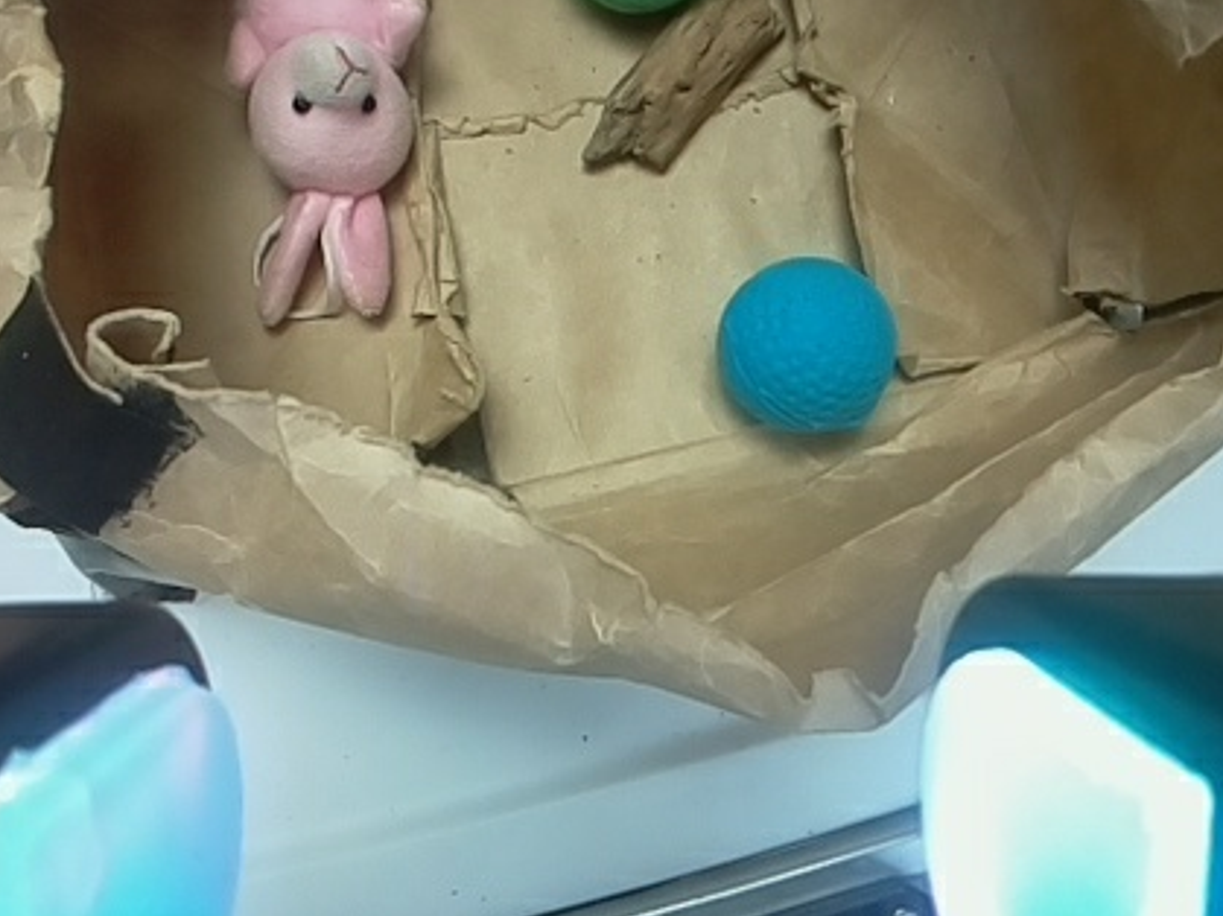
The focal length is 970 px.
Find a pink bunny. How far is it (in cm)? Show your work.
Pixel: (334, 7)
Opposite edges: (232, 77), (406, 94)
Span in the image = √((406 - 232)² + (94 - 77)²) = 175 px
True span ≈ 4.1 cm
Depth = focal length × true span / span in the image = 970 × 4.1 / 175 = 22.7 cm
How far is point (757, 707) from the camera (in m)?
0.11
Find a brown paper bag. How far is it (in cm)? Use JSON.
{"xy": [1052, 103], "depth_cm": 24.8}
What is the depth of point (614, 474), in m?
0.24
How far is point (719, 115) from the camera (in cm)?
25.4
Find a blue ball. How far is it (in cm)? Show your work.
Pixel: (807, 331)
Opposite edges: (719, 344), (894, 344)
Span in the image = 894 - 719 = 175 px
True span ≈ 3.9 cm
Depth = focal length × true span / span in the image = 970 × 3.9 / 175 = 21.6 cm
